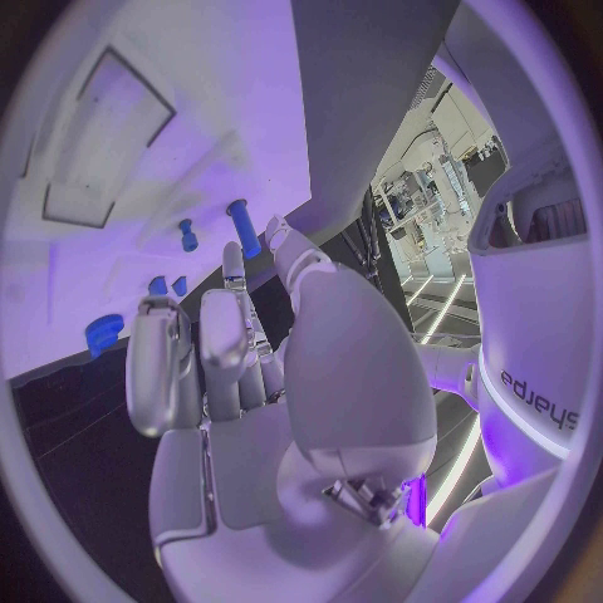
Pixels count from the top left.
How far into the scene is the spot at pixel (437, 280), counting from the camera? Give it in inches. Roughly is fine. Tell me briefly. The estimated depth of the spot at pixel (437, 280) from the camera is 134 in.
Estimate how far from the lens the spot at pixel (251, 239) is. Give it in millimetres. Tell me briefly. The estimated depth of the spot at pixel (251, 239) from the camera is 140 mm.
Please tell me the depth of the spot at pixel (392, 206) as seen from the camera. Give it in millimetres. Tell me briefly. From the lens, the spot at pixel (392, 206) is about 2563 mm away.
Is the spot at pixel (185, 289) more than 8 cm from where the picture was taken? yes
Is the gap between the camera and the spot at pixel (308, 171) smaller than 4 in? no
